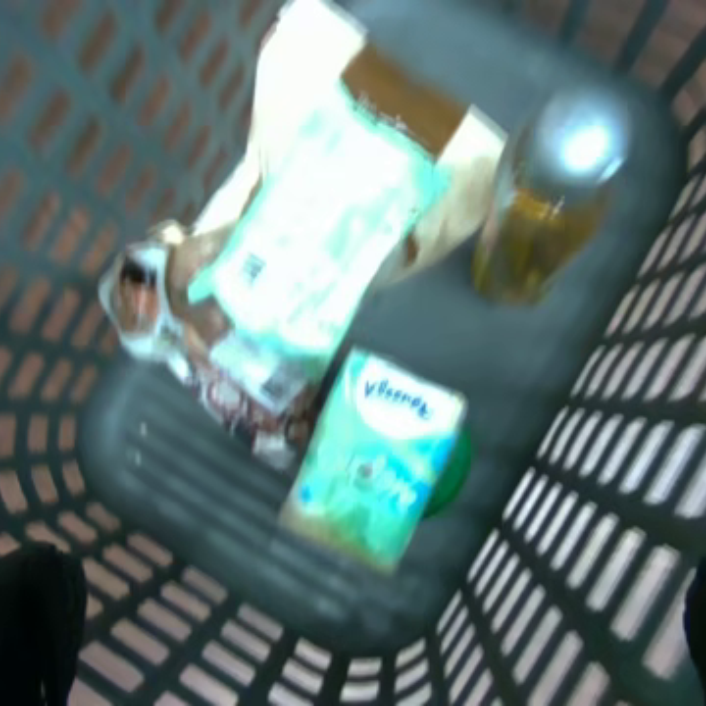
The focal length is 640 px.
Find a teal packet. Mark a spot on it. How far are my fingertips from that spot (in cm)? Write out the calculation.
Where the fingertips would meet: pixel (371, 580), depth: about 9.5 cm
Teal packet: pixel (391, 418), depth: about 24.1 cm
Ahead = object depth - fingertip depth = 24.1 - 9.5 = 14.6 cm
Right of the fingertips: about 0.6 cm
Down from the fingertips: about -1.0 cm
Total distance = sqrt(ahead^2 + right^2 + down^2) = sqrt(14.6^2 + 0.6^2 + (-1.0)^2) = 14.6 cm
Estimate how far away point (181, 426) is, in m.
0.37
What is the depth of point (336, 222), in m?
0.31
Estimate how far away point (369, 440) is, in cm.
24.0
